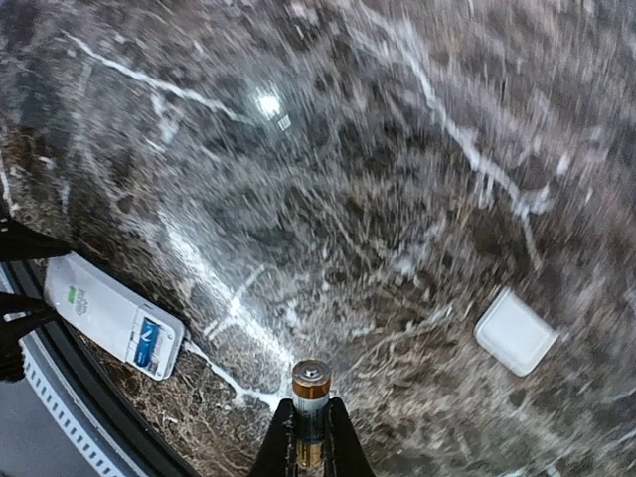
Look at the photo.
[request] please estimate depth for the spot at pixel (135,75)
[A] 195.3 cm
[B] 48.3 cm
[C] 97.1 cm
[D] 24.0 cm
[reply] D
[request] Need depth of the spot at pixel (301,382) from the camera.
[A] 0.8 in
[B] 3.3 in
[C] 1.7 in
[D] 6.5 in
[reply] B
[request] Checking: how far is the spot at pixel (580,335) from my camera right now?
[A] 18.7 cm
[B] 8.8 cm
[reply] A
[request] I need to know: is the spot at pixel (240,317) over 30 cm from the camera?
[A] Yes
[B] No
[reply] B
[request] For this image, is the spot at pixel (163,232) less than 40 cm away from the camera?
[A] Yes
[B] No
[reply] A
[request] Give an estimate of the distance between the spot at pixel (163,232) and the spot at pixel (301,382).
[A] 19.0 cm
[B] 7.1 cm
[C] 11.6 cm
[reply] A
